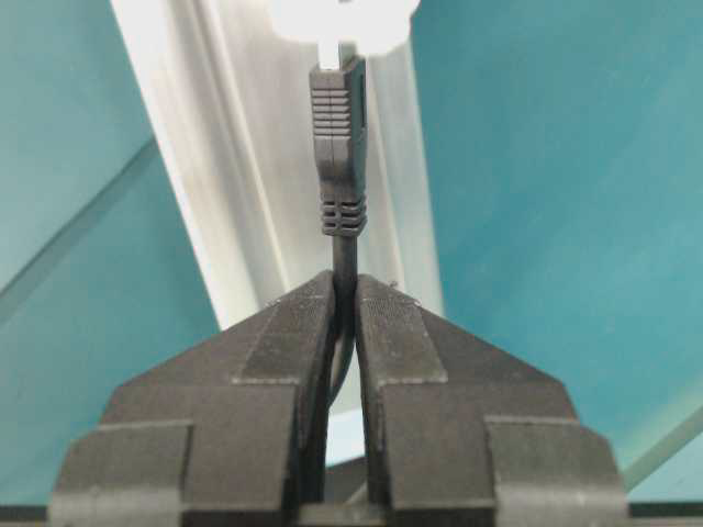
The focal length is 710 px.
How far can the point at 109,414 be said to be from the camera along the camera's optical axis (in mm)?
86

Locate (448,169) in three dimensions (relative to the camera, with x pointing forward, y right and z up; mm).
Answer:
(217, 31, 32)

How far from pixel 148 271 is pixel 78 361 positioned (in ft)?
0.13

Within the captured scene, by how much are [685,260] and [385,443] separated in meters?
0.21

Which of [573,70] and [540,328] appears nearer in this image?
[573,70]

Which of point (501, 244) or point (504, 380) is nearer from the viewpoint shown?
point (504, 380)

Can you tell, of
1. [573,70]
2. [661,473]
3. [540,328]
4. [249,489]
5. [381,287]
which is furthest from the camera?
[661,473]

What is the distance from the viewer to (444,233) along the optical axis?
0.744 feet

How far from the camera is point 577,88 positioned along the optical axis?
21.2cm

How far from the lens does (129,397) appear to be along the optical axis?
90 millimetres

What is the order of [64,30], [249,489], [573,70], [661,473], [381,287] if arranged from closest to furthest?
[249,489] → [381,287] → [64,30] → [573,70] → [661,473]

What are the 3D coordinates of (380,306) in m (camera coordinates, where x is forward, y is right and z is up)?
(0.130, 0.006, -0.006)

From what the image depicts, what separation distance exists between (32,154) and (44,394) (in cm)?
8.0

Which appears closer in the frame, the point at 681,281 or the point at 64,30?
the point at 64,30

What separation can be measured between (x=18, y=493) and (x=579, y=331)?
20.4cm

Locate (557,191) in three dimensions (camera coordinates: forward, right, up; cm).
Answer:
(22.8, 6.7, 2.6)

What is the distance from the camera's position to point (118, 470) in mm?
79

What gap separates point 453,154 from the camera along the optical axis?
21.5 centimetres

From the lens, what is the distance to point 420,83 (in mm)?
202

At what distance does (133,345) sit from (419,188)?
0.329 ft

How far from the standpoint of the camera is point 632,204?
237 millimetres

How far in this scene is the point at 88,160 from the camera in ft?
0.63

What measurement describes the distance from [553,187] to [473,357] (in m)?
0.14
